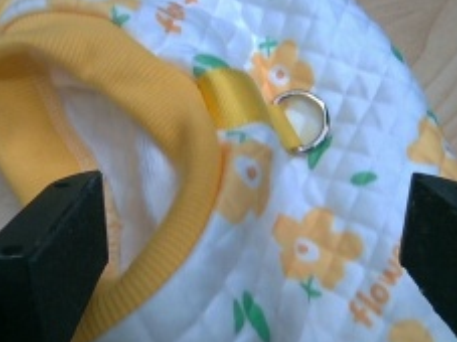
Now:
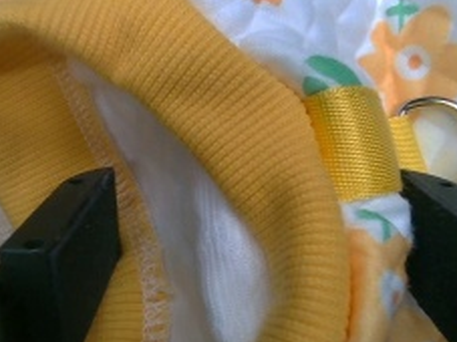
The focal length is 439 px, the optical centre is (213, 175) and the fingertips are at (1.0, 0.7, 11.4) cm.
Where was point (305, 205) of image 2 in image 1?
[194, 130]
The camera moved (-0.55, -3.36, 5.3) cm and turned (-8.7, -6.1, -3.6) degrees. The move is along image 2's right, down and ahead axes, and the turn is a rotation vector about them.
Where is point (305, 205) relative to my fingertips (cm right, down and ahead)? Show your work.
Same point in image 1: (194, 130)
Lens distortion: small
Corrected for the turn = (194, 130) rotated by (8.7, 6.1, 3.6) degrees = (246, 61)
Disparity in y = 61 - 205 = -144 px
Pixels from centre = 61 - 175 = -114 px
Depth = (focal length * move down - pixels from centre * move ahead) / disparity = (439 * (-3.36) - (-114) * 5.3) / (-144) = (-1475.04 - (-604.2)) / (-144) = -870.84 / (-144) = 6.0 cm
Right of the camera = (x - centre x) * depth / focal length = (305 - 213) * 6.0 / 439 = 1.3 cm
Down from the camera = (y - centre y) * depth / focal length = (205 - 175) * 6.0 / 439 = 0.4 cm
Offset = (right, down, depth) - fingertips = (1.3, 0.4, 6.0) - (1.0, 0.7, 11.4) = (0.3, -0.3, -5.4) cm
Would closing now pinch that exact spot? no
